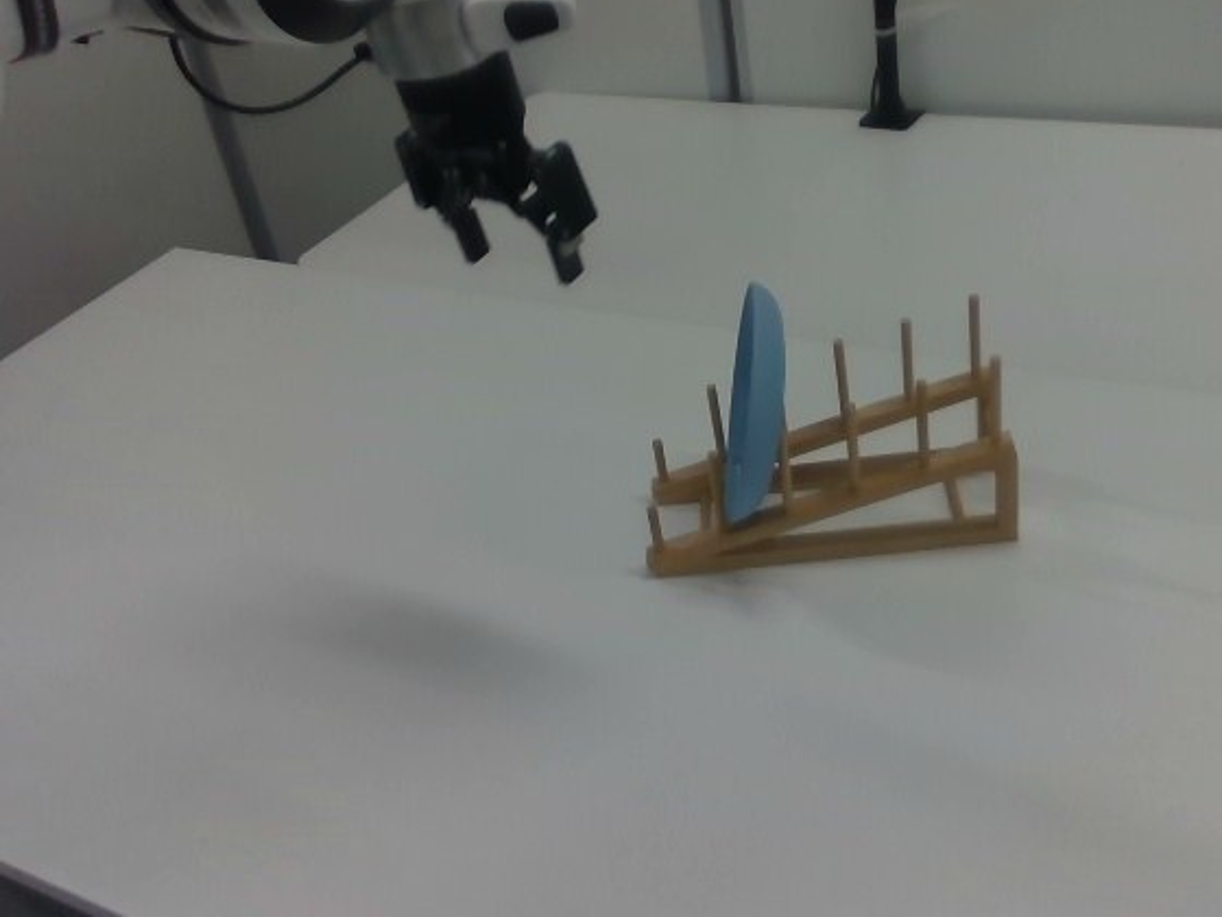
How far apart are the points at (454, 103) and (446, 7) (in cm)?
6.4
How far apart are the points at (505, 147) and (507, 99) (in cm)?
3.1
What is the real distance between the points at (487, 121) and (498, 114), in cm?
0.9
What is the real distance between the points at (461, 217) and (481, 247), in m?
0.031
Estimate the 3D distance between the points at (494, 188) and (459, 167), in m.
0.032
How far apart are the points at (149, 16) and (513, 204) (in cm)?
24.4
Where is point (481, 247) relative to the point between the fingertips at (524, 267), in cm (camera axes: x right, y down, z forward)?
-3.5, -1.7, 2.3
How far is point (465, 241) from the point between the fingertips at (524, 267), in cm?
4.9
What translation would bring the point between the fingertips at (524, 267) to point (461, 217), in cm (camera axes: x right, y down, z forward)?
-4.5, -3.6, 0.1
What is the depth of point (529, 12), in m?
0.807
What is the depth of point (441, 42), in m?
0.796
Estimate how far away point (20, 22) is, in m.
0.681
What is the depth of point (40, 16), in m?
0.691
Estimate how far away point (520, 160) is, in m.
0.861
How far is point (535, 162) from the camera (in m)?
0.844
